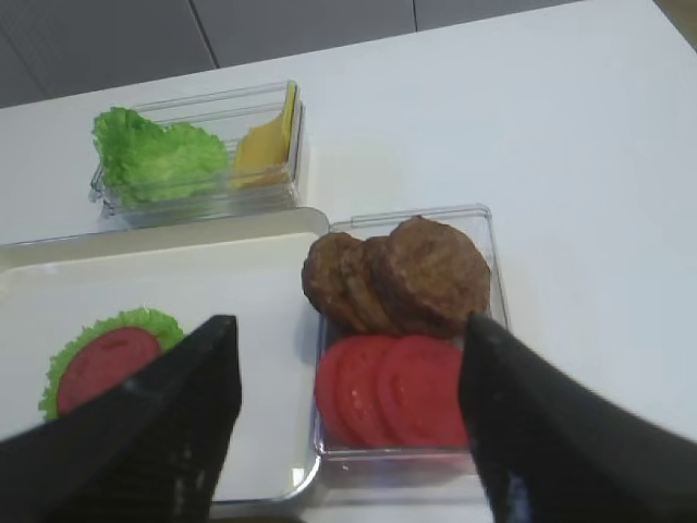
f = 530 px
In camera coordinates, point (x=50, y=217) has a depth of 0.590 meters.
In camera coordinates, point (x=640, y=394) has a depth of 0.359 meters.
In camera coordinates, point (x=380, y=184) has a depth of 0.528 meters.
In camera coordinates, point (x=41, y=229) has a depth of 0.579 meters.
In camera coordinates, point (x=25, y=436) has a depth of 0.069 meters.
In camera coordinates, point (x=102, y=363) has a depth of 0.415 meters.
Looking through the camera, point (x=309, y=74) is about 0.679 meters away.
